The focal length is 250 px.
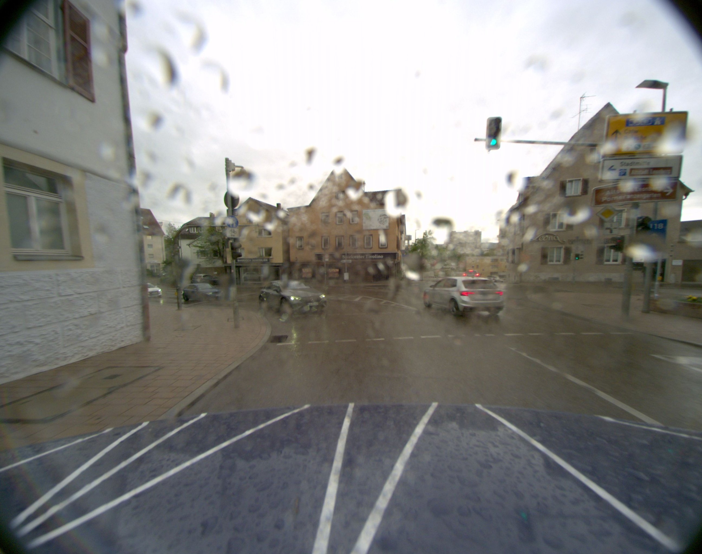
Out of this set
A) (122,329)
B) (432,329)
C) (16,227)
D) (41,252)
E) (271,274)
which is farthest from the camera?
(271,274)

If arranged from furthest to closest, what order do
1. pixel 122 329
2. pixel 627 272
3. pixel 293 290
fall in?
pixel 627 272
pixel 293 290
pixel 122 329

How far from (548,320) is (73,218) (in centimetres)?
1292

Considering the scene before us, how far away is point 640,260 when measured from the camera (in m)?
21.7

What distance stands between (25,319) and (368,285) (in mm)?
22851

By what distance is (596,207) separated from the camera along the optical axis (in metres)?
8.07

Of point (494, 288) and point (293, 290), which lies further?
point (293, 290)

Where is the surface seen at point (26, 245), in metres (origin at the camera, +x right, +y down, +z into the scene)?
(-5.28, -0.55, 4.00)

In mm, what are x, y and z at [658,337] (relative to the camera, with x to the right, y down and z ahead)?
(7894, 1505, 6360)

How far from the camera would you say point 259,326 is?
8575 millimetres

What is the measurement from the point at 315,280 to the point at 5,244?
91.9 feet

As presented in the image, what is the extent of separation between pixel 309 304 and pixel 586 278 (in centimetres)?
2695

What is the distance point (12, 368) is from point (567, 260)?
32.5 metres

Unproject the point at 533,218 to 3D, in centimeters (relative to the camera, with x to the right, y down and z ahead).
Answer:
(1776, -597, 2411)

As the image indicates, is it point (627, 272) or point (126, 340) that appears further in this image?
point (627, 272)

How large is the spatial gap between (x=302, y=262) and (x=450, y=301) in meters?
24.8

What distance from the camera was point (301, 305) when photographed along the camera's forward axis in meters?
10.4

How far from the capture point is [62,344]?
4309 millimetres

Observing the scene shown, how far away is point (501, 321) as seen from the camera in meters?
7.94

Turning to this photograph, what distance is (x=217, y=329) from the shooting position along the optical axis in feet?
27.3

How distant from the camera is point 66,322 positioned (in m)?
4.36

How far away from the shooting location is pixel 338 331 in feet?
24.7
